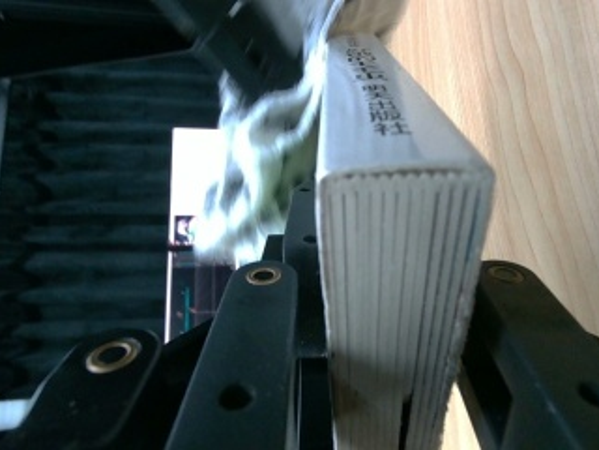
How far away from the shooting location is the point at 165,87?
2386 millimetres

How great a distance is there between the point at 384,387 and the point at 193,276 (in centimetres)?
194.0

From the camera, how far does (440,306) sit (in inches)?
2.39

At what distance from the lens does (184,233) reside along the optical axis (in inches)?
79.26

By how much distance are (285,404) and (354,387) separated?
0.024 m

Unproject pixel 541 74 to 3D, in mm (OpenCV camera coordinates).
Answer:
(132, -82, 209)

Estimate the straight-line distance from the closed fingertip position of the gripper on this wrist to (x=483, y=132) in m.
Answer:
0.201

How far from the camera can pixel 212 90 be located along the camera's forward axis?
238.9 centimetres

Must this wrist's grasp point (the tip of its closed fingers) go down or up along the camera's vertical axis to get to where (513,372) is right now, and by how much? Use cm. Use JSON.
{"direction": "down", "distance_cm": 2.0}

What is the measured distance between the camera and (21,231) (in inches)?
84.93

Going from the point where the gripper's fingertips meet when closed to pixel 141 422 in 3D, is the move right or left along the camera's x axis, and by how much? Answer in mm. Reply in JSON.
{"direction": "left", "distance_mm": 41}

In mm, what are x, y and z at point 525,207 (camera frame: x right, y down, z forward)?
(131, -10, 225)

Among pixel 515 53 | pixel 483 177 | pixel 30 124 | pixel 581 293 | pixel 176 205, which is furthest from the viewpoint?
pixel 30 124

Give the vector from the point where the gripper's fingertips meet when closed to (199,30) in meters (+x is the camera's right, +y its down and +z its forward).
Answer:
(-0.051, -0.063, 0.020)

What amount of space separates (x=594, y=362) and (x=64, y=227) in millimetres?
2427

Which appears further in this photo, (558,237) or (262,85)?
(558,237)

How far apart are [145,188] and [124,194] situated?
4.18 inches

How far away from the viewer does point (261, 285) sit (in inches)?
2.96

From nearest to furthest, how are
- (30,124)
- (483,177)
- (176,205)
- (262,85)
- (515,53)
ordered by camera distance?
(483,177), (262,85), (515,53), (176,205), (30,124)

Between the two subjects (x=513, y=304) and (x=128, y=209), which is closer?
(x=513, y=304)

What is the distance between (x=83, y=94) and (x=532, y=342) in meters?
2.734

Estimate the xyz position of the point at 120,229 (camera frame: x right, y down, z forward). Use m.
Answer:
(-0.893, 0.024, 2.128)

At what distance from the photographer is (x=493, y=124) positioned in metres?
0.256

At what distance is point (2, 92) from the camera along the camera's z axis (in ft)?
7.777

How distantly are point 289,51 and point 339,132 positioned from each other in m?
0.089

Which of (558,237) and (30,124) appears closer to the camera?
(558,237)

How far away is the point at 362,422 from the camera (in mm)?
75
